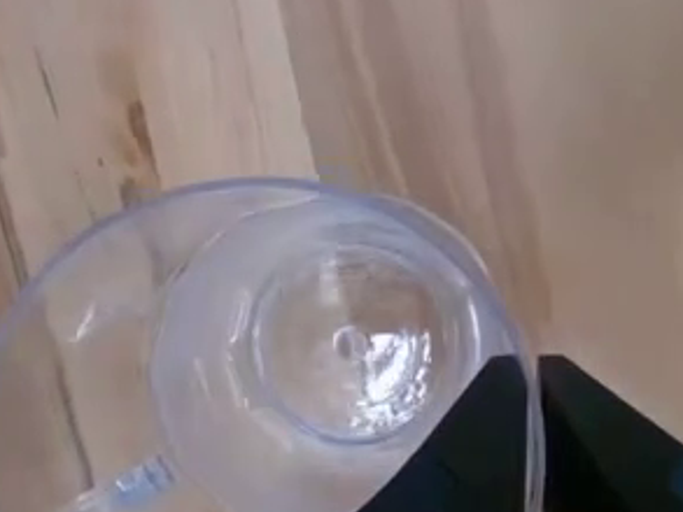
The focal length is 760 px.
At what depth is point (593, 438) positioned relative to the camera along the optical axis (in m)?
0.075

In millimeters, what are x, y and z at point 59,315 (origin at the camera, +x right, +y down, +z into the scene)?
(-78, 17, 228)

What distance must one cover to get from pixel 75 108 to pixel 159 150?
1.10 inches

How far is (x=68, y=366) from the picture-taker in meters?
0.228

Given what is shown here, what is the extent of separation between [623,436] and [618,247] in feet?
0.373

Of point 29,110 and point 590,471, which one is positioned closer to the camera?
point 590,471

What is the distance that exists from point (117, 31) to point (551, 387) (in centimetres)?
17.3

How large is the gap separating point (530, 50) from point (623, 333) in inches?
2.94

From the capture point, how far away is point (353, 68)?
0.650 ft

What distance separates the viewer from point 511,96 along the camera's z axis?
0.186m

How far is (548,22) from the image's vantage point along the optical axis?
0.181m

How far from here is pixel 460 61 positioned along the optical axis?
18.9cm

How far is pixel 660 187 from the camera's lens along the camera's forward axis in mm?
175

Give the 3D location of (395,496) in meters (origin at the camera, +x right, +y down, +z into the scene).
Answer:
(0.005, 0.021, 0.065)

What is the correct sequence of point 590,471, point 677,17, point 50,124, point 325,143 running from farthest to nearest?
point 50,124 → point 325,143 → point 677,17 → point 590,471

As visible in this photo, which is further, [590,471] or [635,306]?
[635,306]

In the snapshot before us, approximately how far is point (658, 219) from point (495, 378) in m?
0.103

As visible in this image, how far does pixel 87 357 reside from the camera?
0.739 feet

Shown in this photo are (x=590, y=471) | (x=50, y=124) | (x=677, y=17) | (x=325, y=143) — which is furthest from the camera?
(x=50, y=124)

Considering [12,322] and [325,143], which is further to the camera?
[12,322]

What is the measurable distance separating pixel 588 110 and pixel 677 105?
2.1 centimetres

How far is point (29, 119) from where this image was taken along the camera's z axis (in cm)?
22.9

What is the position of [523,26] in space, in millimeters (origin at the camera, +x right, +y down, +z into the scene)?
(45, -57, 183)
